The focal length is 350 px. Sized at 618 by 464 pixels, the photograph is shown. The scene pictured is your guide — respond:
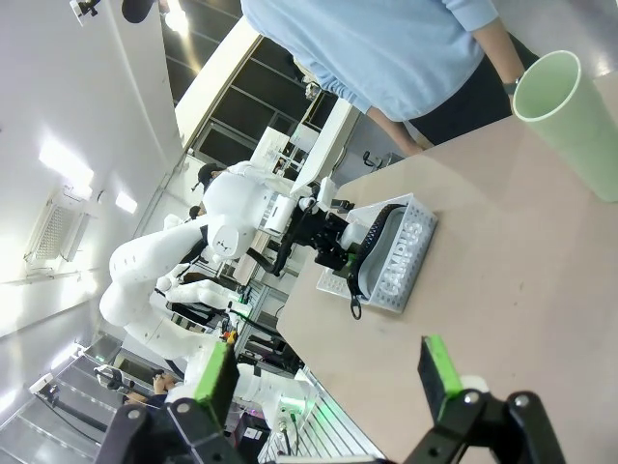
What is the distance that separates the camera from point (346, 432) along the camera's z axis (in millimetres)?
767

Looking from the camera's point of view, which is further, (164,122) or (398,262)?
(164,122)

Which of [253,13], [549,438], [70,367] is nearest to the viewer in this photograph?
[549,438]

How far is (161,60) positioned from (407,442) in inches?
168.85

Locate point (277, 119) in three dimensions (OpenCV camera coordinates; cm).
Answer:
(-55.6, -208.1, 571.2)

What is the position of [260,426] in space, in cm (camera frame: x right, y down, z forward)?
(-33.1, 124.1, 206.9)

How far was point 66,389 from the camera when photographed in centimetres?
331.5

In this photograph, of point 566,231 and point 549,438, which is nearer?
point 549,438

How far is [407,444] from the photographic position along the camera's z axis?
0.41 m

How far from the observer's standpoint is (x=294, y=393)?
102.6 centimetres

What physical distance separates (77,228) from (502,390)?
3.98 metres

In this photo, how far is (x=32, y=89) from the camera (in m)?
1.67

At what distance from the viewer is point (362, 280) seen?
0.59 meters

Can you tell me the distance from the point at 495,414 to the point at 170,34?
5.02 m

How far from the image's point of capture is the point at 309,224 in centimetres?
67.5

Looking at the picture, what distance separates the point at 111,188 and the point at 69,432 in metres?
2.87

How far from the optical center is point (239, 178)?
2.219 ft

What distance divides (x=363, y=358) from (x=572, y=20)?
8.139 ft

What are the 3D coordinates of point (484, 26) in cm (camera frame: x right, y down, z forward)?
(30.7, -37.6, 47.5)

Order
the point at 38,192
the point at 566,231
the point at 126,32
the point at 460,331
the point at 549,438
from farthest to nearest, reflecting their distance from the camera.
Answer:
the point at 126,32 → the point at 38,192 → the point at 460,331 → the point at 566,231 → the point at 549,438

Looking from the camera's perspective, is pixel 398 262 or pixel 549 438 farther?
pixel 398 262

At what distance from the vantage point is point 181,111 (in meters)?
4.97

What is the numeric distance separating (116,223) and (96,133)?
5.964ft
